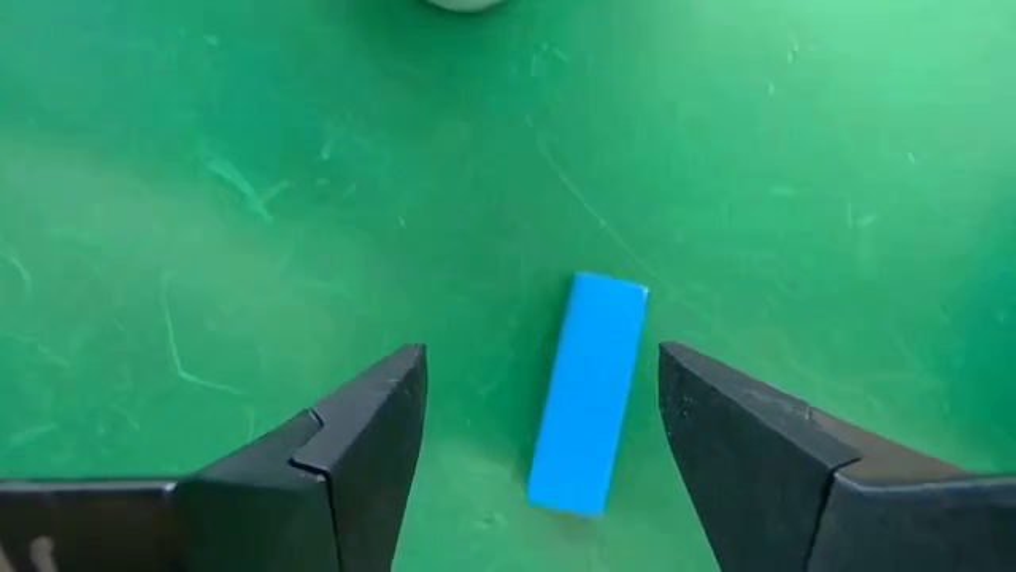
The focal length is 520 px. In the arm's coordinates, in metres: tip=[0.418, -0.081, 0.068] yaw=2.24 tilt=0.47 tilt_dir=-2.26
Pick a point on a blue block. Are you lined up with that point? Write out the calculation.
Blue block: at (588, 394)
Where the gripper would land: (555, 356)
Gap right in the picture ≈ 0.011 m
Gap up in the picture ≈ -0.012 m
Picture right, in the arm's axes = (cos(yaw), sin(yaw)) = (cos(2.24), sin(2.24)) = (-0.620, 0.784)
Picture up, in the arm's axes = (-sin(yaw), cos(yaw)) = (-0.784, -0.620)
Move = gap right * picture right + gap up * picture up = 0.011 * (-0.620, 0.784) + (-0.012) * (-0.784, -0.620) = (0.003, 0.016) m
Goal = tip + move = (0.418, -0.081) + (0.003, 0.016) = (0.421, -0.065) m
Distance to move = sqrt(0.003^2 + 0.016^2) = 0.016 m
Lined up (within 0.02 m)? 0.016 < 0.02, so yes
